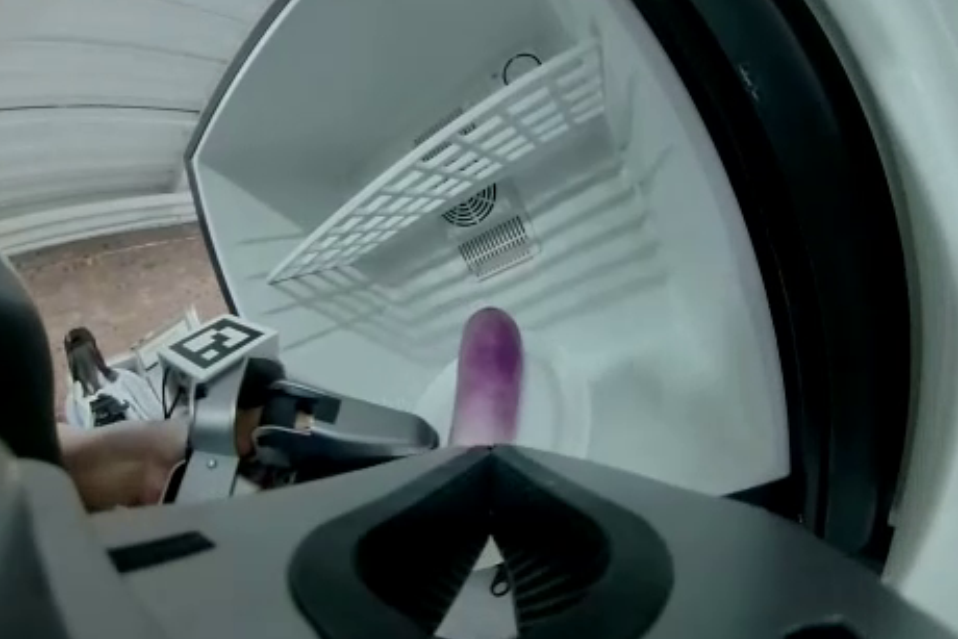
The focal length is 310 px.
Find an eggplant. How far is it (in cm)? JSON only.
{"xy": [490, 371], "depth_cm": 18.7}
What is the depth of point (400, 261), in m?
0.428
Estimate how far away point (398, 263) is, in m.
0.429
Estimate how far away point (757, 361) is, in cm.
13.2
